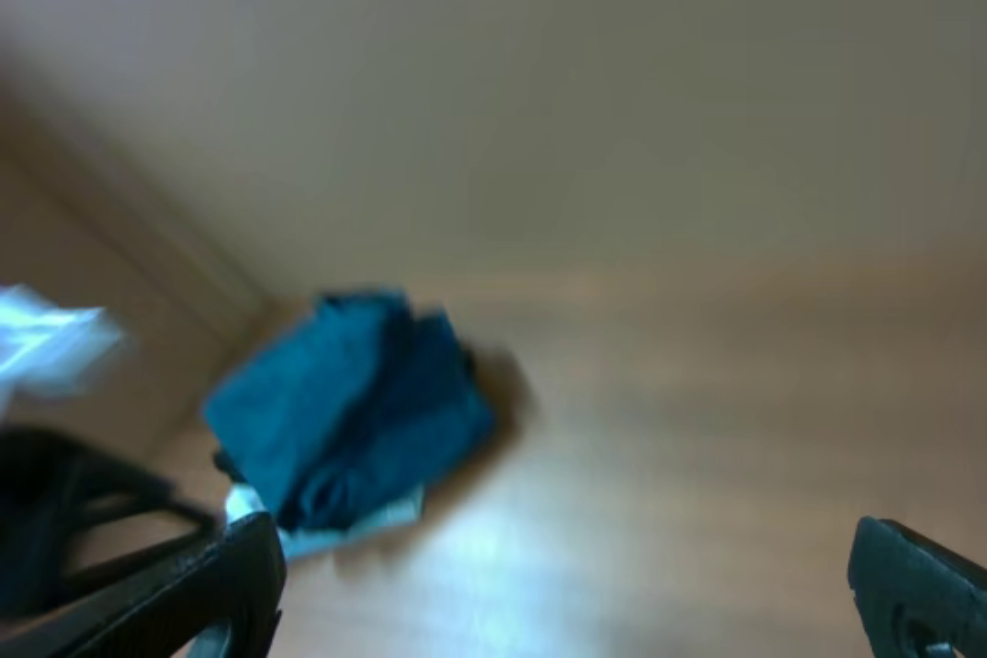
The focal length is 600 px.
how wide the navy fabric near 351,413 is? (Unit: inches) 9.8 in
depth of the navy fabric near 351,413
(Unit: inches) 23.1 in
